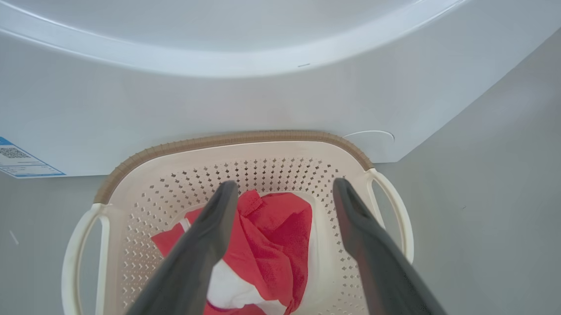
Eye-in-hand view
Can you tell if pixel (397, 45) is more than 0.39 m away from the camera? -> no
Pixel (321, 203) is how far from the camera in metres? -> 0.385 m
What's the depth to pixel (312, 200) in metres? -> 0.396 m
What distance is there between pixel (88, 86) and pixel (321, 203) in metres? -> 0.319 m
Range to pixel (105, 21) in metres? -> 0.180 m
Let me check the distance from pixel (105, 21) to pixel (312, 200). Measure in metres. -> 0.332 m
